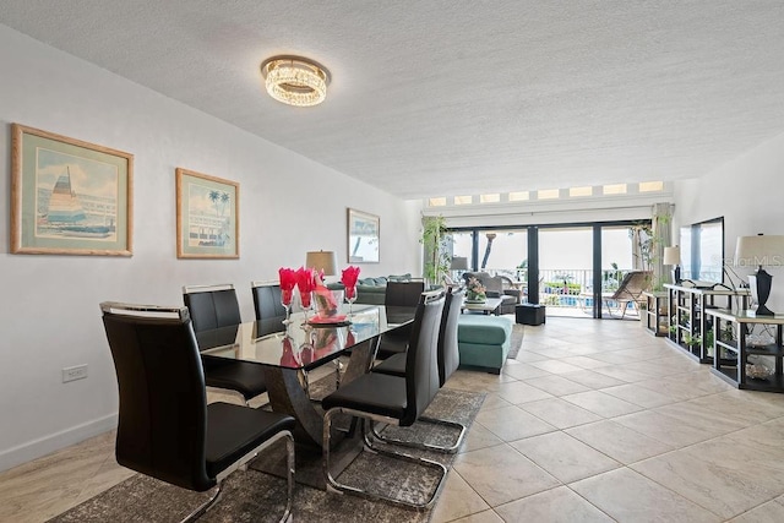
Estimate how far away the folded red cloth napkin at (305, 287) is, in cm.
225.6
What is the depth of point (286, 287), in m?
2.238
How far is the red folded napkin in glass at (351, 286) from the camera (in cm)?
267.4
